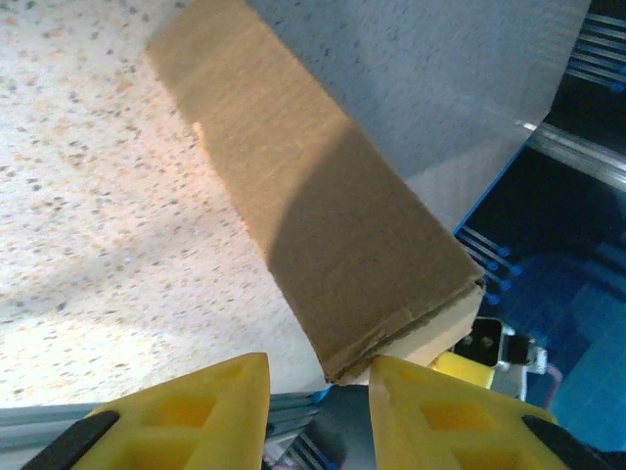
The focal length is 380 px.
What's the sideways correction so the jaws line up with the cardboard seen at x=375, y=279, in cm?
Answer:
Right by 1.4 cm
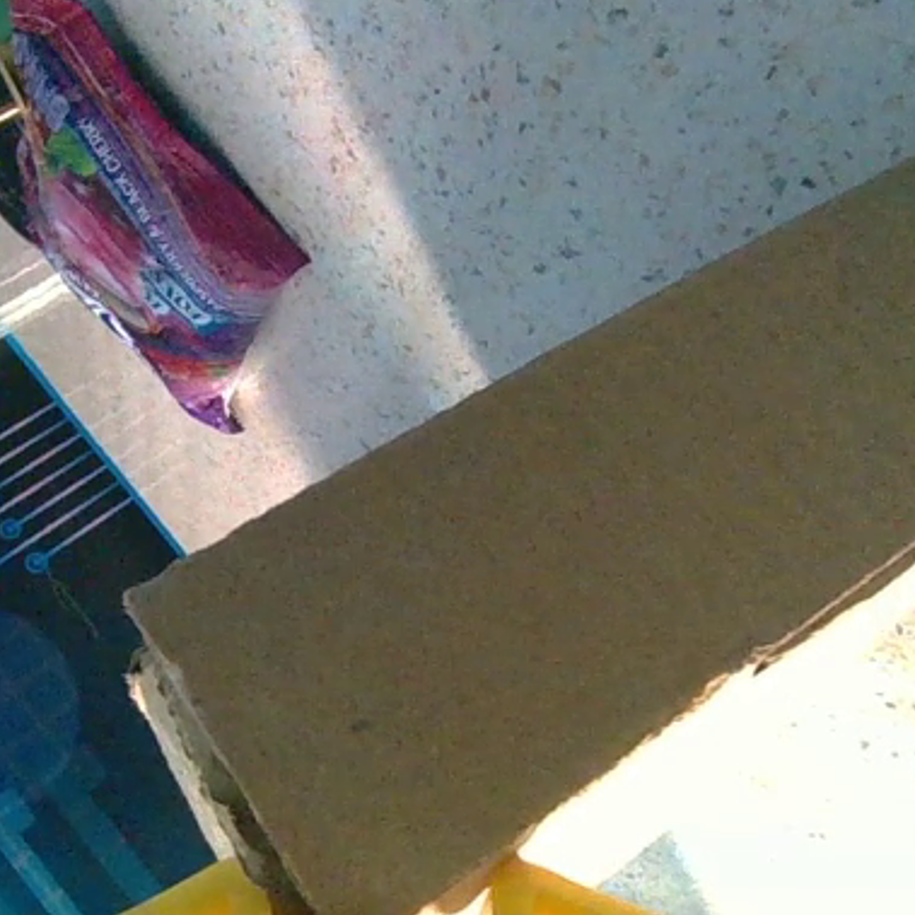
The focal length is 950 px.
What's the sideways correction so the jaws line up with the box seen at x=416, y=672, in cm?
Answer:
Right by 0.3 cm
